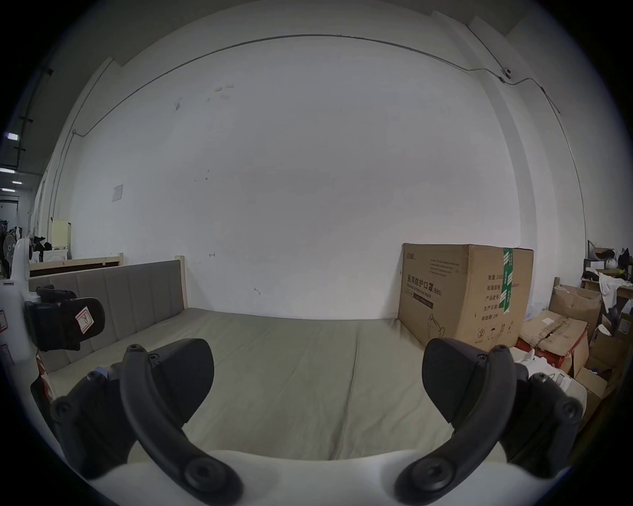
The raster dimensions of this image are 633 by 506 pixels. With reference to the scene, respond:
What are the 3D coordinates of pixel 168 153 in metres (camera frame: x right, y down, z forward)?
(-1.277, -0.869, 1.132)

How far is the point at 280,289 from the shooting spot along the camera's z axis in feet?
3.802

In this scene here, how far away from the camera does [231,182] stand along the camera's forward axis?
1134mm

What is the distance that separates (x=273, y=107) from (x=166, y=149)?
1015mm

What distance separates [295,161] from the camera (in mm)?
1119

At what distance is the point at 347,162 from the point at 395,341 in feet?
3.570

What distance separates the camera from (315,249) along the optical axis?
1.143 metres

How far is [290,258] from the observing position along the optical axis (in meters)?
1.149

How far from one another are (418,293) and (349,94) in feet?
4.809

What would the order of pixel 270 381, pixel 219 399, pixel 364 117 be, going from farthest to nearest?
pixel 364 117 → pixel 270 381 → pixel 219 399

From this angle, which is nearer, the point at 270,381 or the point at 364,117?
the point at 270,381

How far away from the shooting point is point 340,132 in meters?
1.098

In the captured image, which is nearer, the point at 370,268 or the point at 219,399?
the point at 219,399

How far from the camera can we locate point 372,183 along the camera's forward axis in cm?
111.3

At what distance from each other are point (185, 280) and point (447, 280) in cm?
160.3

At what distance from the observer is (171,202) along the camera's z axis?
1.150 m

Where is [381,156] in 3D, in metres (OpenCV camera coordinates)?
(0.434, -0.647, 1.099)

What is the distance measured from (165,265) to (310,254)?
3.128 ft

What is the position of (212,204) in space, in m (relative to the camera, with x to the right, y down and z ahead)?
(-0.724, -0.337, 1.144)

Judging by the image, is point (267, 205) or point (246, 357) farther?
point (267, 205)

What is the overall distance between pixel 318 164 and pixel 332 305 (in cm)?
91.0

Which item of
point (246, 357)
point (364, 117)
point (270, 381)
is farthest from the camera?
point (364, 117)

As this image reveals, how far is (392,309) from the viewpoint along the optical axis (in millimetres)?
1149
